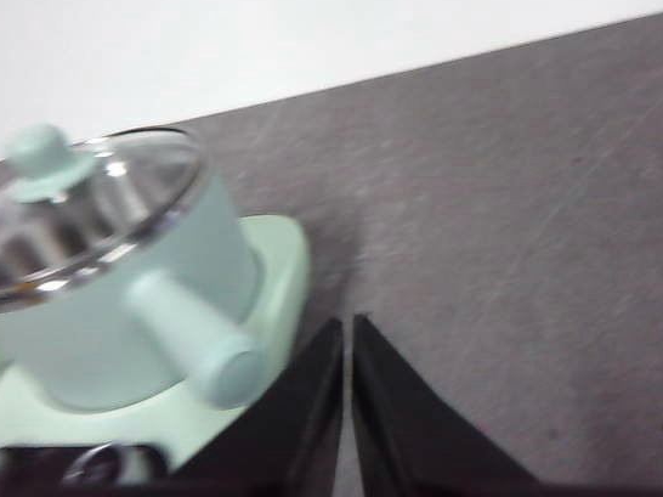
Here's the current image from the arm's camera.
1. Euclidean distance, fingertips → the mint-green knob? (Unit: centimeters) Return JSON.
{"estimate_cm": 23.5}
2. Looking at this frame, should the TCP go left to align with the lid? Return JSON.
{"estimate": true}
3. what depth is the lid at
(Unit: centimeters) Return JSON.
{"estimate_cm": 29.8}
